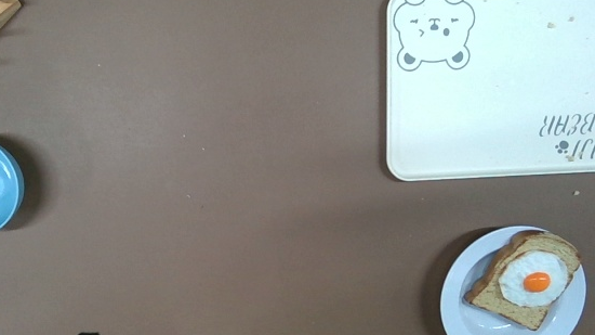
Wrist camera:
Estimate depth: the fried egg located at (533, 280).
approximately 58.7 centimeters
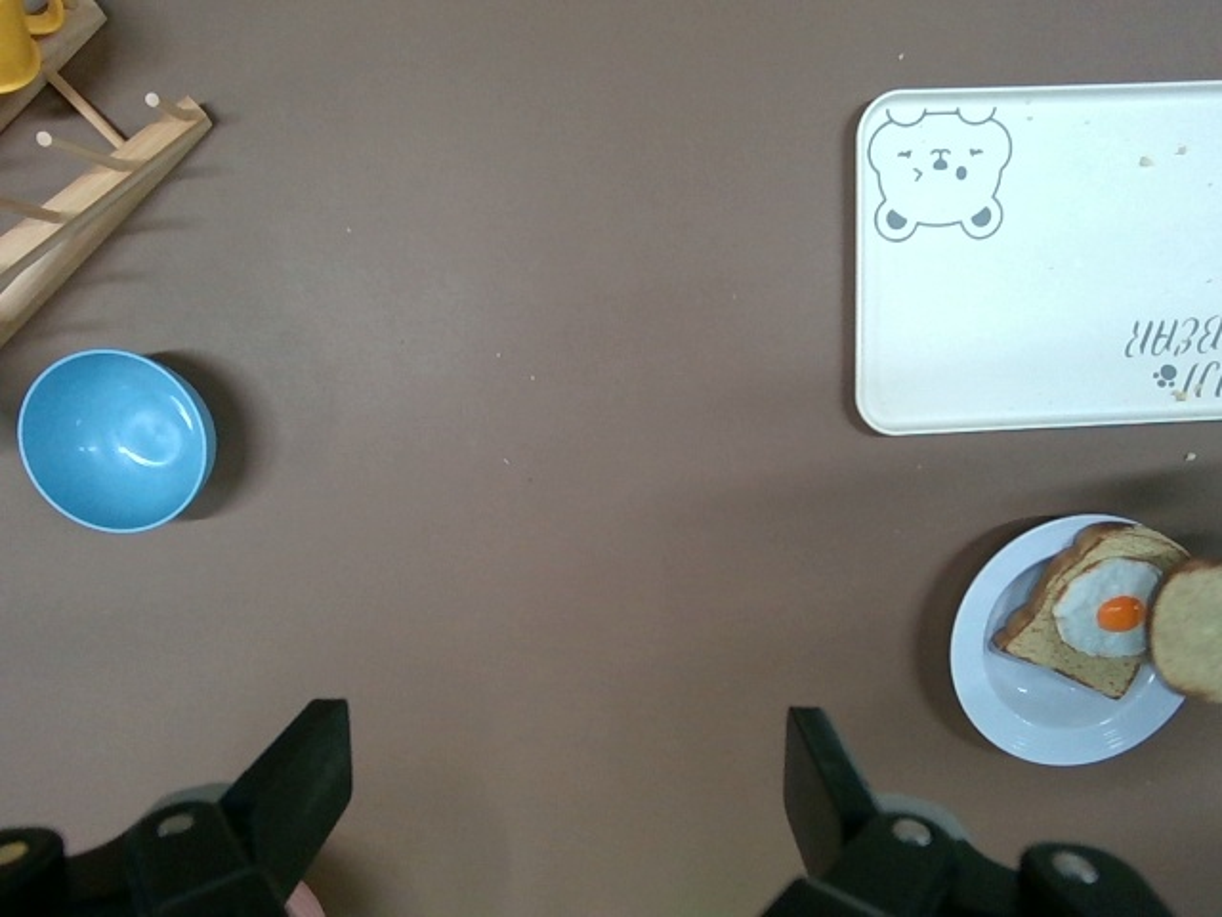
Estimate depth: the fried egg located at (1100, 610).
approximately 58.7 centimeters
